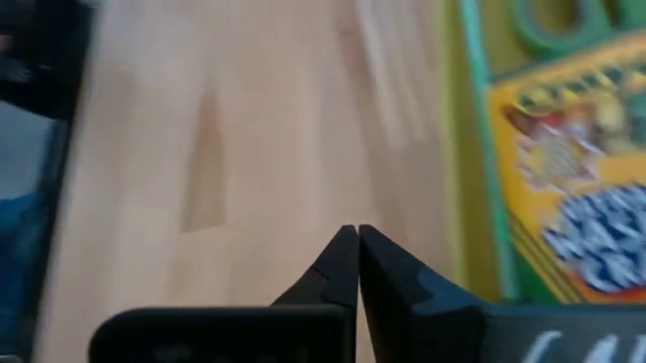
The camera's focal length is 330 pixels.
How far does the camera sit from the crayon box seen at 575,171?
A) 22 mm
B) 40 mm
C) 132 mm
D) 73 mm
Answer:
C
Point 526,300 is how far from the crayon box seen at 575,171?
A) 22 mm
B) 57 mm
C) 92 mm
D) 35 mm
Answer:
B
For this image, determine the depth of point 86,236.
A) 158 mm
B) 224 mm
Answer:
B
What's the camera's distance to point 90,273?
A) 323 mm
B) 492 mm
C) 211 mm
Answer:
C
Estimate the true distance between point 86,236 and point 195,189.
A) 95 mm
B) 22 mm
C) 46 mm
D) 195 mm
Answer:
A
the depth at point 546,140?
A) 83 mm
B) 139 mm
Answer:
B
